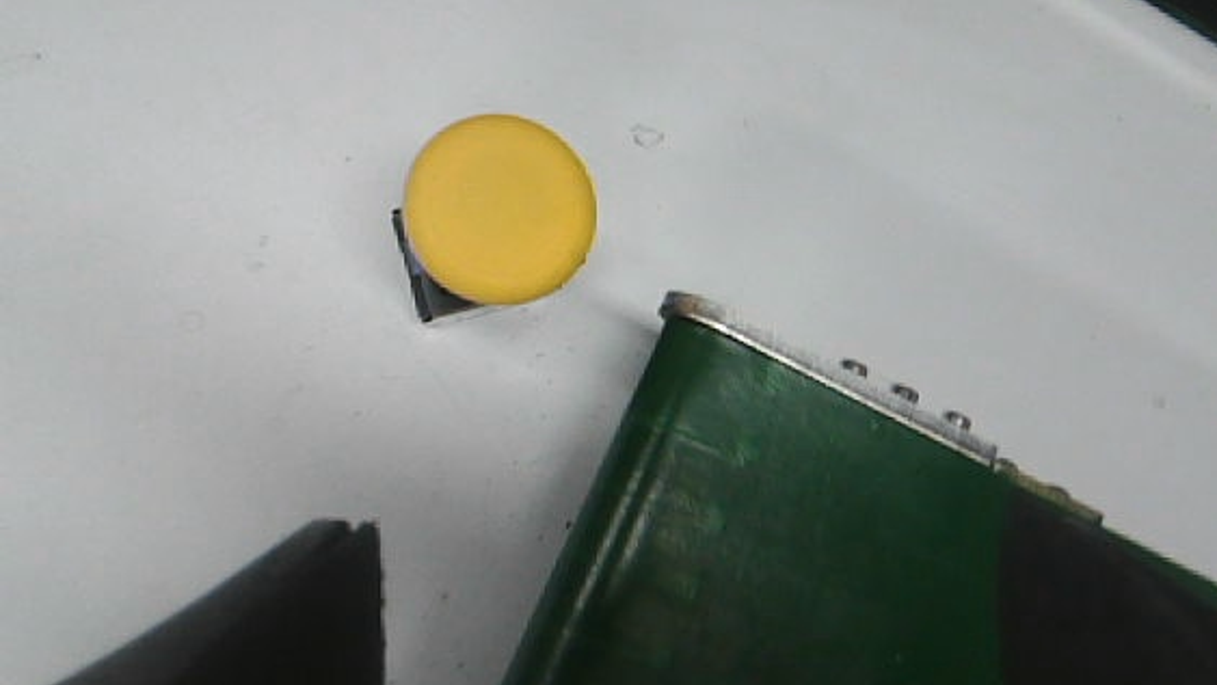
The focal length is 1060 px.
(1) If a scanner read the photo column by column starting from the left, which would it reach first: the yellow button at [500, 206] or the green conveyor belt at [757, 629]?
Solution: The yellow button
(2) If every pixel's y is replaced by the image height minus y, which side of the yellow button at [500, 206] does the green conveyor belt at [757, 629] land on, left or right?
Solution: Right
